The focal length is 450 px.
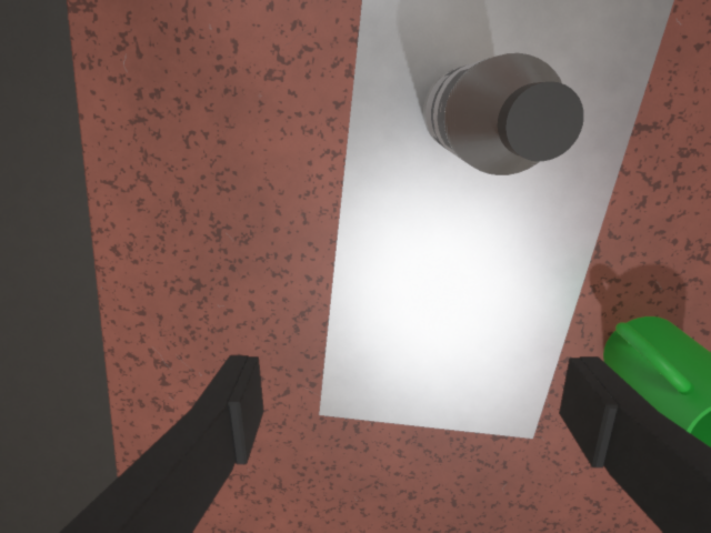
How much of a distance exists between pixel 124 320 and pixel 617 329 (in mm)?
413

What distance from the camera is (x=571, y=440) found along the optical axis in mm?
434

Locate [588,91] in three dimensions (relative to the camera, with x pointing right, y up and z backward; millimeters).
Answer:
(167, 126, -322)

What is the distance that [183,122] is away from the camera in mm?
338

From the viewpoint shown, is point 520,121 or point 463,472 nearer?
point 520,121

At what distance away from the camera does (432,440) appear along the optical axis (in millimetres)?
439

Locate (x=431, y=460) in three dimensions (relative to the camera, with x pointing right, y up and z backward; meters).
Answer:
(0.076, -0.194, -0.448)

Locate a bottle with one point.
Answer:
(518, 123)

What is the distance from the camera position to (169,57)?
1.057ft

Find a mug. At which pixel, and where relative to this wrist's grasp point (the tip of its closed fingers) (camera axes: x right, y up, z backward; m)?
[653, 385], offset (0.208, -0.063, -0.234)

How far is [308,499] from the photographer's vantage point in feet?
1.544

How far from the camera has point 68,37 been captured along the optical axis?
1.151 metres

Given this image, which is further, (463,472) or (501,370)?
(463,472)

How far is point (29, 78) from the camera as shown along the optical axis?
3.901ft

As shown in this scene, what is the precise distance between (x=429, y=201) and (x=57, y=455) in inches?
74.73

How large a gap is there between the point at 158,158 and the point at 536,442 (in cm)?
42.6

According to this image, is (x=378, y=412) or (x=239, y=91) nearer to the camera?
(x=239, y=91)

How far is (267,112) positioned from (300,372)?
0.228 m

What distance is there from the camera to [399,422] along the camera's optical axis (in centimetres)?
43.1
